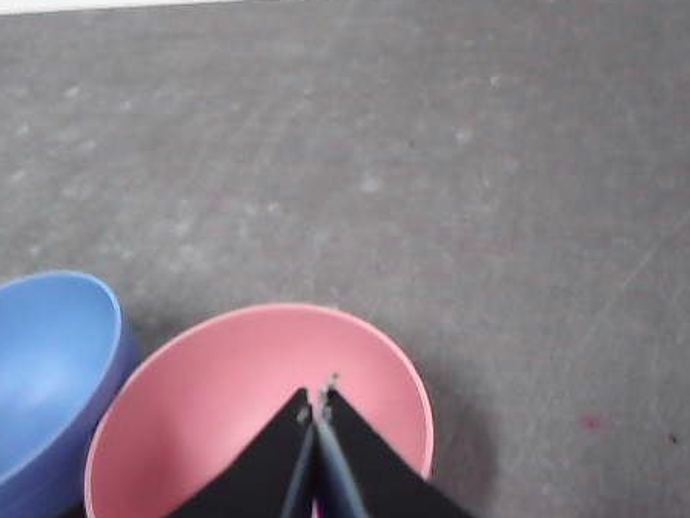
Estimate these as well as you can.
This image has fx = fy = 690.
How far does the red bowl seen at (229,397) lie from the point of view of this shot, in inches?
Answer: It's roughly 14.0 inches from the lens.
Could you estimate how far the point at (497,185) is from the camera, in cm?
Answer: Roughly 49.8 centimetres from the viewpoint.
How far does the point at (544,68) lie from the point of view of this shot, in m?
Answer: Somewhere near 0.598 metres.
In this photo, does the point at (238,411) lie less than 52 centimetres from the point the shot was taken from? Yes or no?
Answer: yes
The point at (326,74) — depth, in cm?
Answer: That's 64.6 centimetres.
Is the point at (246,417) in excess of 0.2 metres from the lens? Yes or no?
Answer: yes
